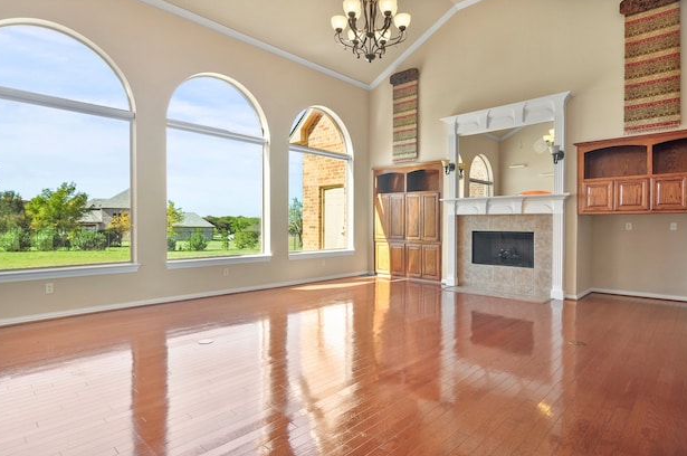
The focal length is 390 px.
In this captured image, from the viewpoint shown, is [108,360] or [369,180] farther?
[369,180]

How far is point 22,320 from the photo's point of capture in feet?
14.8

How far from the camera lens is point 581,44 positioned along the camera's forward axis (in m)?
6.04

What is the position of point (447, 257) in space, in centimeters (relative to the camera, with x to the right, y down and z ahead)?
(201, 57, 749)

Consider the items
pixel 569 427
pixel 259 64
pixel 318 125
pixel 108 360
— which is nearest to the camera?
pixel 569 427

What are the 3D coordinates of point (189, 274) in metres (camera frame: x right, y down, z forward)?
(-2.39, 0.72, 6.00)

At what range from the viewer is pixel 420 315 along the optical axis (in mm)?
5055

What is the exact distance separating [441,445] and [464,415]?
401mm

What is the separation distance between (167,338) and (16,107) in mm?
3302

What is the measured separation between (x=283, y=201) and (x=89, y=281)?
333 cm

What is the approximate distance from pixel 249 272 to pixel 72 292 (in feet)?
8.52

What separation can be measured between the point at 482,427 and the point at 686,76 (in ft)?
19.2

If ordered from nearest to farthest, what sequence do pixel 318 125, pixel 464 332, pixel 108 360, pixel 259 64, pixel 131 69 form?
pixel 108 360
pixel 464 332
pixel 131 69
pixel 259 64
pixel 318 125

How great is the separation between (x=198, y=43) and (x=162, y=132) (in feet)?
5.08

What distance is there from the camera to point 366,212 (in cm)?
893

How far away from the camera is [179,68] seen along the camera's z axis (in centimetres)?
580

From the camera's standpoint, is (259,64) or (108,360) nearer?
(108,360)

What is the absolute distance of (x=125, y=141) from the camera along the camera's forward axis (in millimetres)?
5376

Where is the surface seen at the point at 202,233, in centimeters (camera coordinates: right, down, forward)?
(-227, 8, 626)

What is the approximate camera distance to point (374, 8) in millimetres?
4844

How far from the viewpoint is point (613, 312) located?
206 inches

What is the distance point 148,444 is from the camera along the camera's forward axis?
6.94 feet

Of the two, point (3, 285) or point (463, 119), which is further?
point (463, 119)
